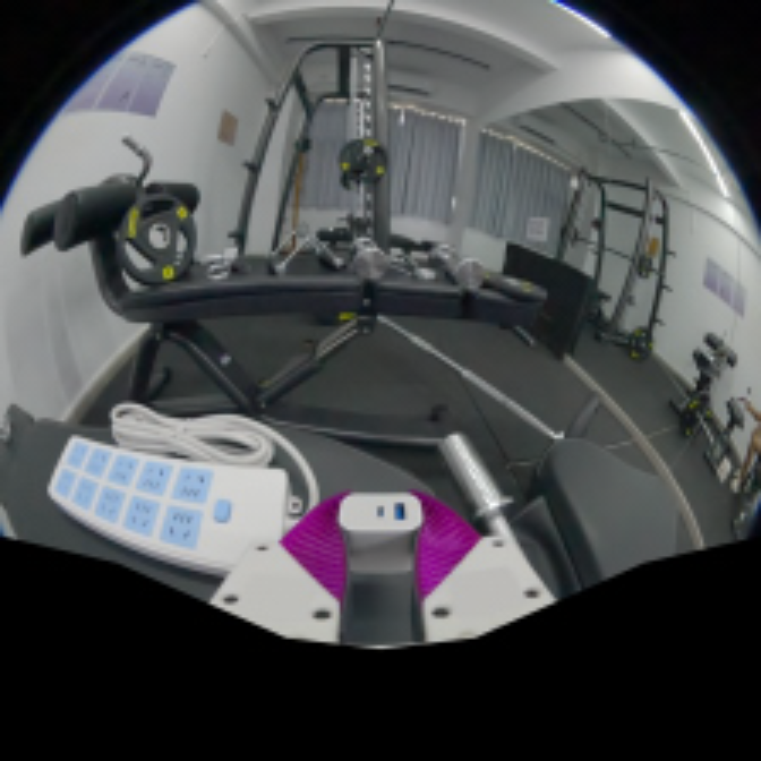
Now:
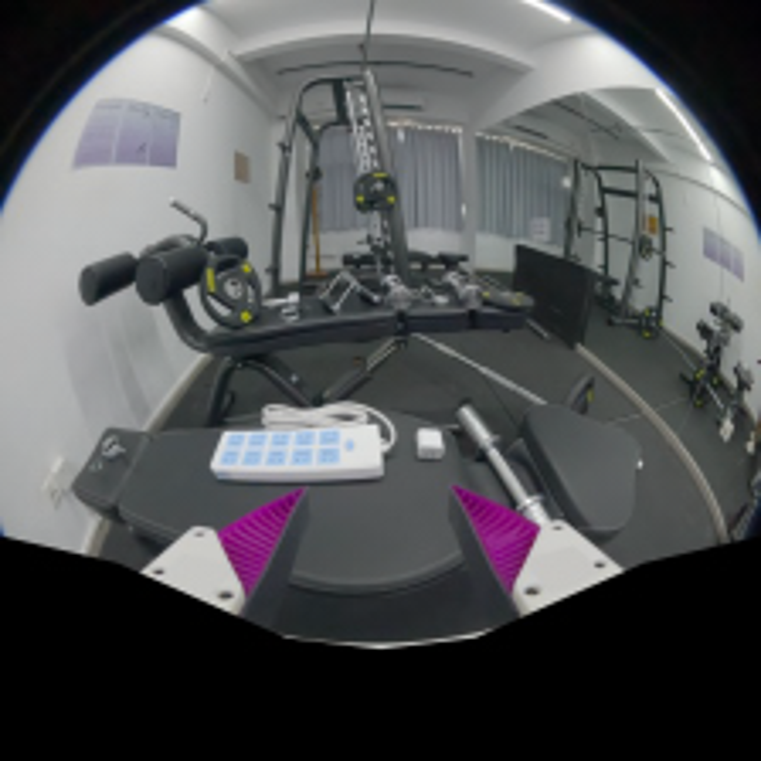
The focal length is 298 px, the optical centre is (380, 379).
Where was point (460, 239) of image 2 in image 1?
[447, 231]
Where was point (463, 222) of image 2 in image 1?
[453, 215]
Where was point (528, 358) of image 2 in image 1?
[511, 364]
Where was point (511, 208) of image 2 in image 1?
[505, 209]
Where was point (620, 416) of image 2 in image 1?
[609, 441]
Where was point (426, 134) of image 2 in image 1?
[428, 121]
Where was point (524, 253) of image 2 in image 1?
[517, 253]
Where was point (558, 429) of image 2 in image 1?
[597, 484]
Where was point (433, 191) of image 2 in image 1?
[426, 180]
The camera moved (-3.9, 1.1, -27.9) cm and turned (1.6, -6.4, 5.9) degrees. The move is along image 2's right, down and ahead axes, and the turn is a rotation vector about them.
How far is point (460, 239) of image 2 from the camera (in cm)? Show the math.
Same point in image 1: (447, 231)
Lens distortion: too large to triangulate
Estimated depth ≈ 425.9 cm
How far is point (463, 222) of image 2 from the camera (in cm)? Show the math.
Same point in image 1: (453, 215)
Lens distortion: too large to triangulate
Estimated depth ≈ 406.7 cm
